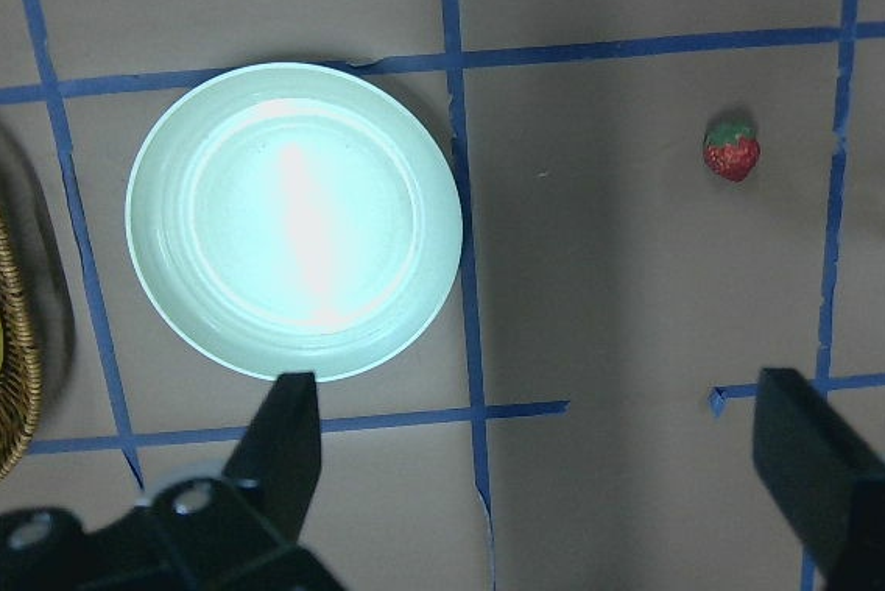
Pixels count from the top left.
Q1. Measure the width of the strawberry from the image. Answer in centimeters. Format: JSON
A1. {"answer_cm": 3.2}

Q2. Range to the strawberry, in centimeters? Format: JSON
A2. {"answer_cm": 42.8}

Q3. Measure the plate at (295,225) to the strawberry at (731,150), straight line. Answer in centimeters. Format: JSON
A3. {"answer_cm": 26.6}

